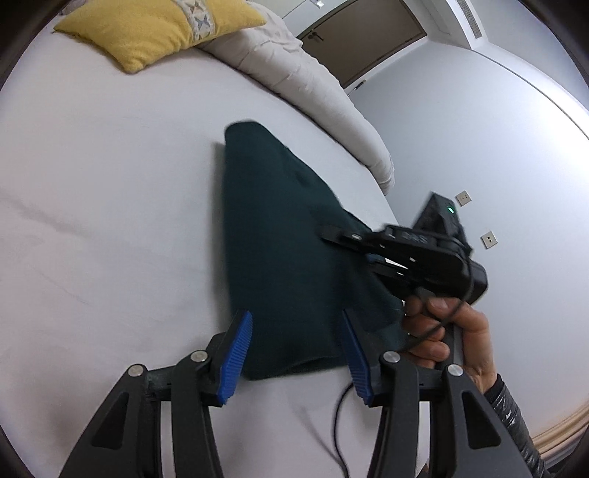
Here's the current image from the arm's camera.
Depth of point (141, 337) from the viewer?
110 millimeters or so.
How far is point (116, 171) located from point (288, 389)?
roughly 241 millimeters
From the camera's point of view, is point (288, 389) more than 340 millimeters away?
No.
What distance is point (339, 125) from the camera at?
651 millimeters or so.
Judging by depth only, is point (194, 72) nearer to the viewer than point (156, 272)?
No.
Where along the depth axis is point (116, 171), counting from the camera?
Roughly 139 millimeters.
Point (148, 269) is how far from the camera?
Roughly 135 millimeters.
